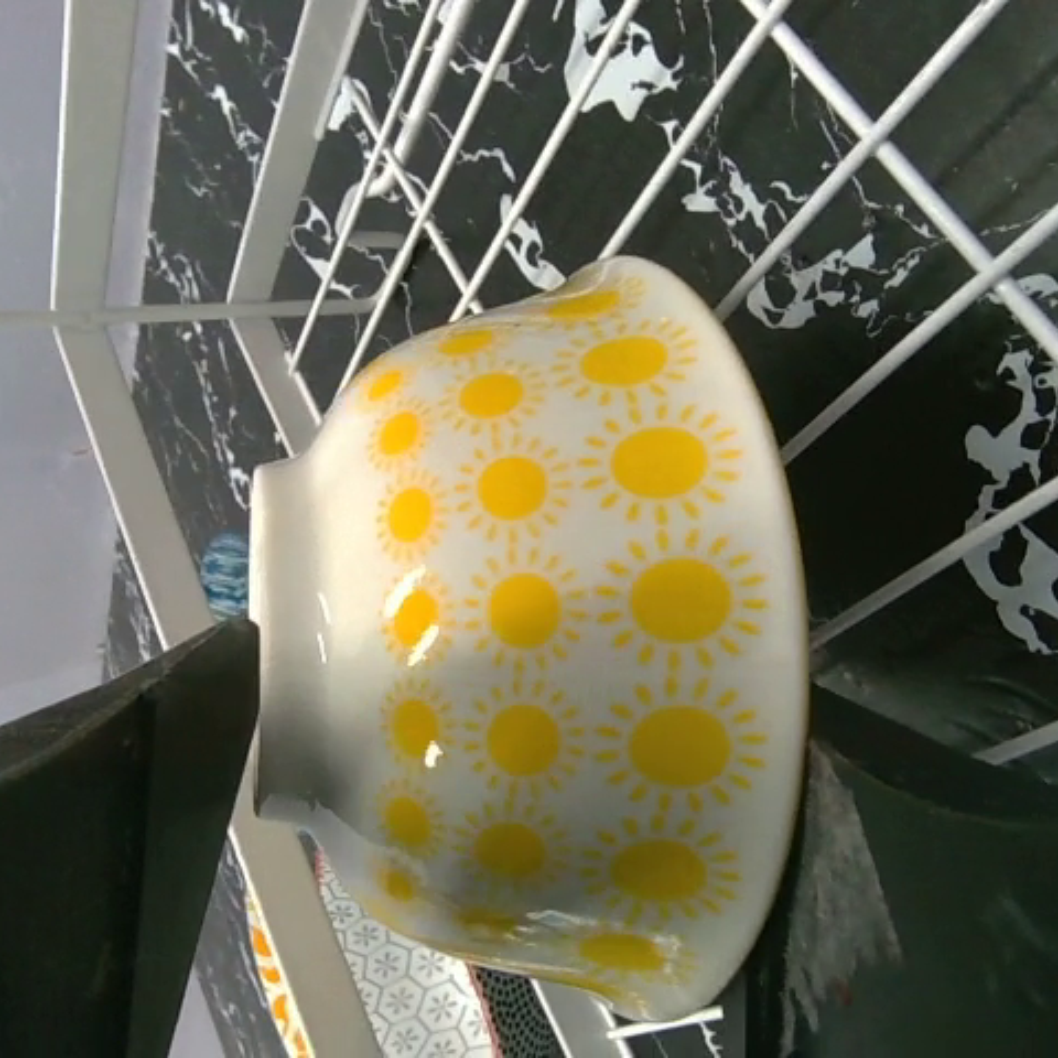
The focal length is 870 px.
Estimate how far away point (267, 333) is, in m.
0.281
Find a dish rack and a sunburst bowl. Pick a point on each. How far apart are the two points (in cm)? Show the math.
Dish rack: at (311, 970), depth ≈ 18.8 cm
Sunburst bowl: at (525, 578), depth ≈ 9.6 cm
Difference across the image ≈ 10.1 cm
Depth difference = 18.8 − 9.6 = 9.2 cm
Distance = √(difference across the image² + depth difference²) = √(10.1² + 9.2²) = 13.7 cm
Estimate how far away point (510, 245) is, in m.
0.251
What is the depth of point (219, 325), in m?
0.448
